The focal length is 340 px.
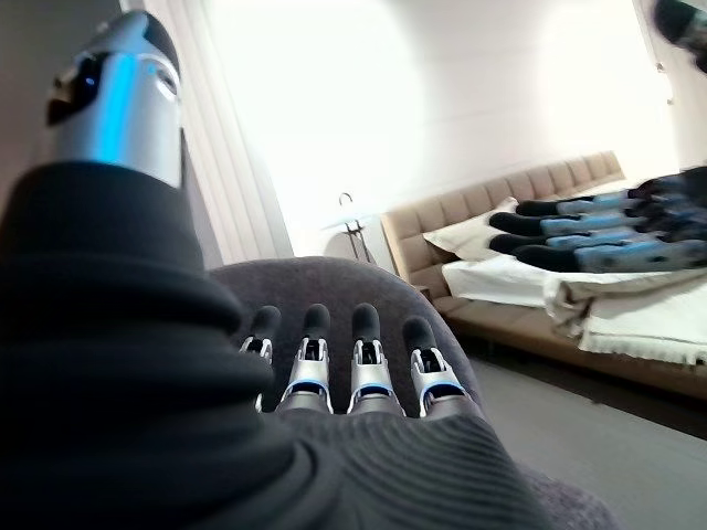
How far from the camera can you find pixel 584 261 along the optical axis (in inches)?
6.93

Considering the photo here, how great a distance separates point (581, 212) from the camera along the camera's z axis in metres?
0.204

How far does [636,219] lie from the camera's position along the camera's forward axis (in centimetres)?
18.0

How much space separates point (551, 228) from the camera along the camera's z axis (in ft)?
0.670

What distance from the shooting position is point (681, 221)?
0.541 feet

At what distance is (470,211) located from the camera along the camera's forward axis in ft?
7.613

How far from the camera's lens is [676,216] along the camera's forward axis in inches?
6.62

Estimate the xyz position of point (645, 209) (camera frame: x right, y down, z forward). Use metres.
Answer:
(0.164, -0.017, 0.181)

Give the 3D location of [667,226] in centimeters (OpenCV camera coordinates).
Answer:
(16.2, -0.7, 16.7)

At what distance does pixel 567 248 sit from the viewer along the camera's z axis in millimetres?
184

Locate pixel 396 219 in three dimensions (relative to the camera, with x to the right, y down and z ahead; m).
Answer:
(0.438, -0.153, 2.206)

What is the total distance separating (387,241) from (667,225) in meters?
2.059

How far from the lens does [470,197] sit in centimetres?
232.3
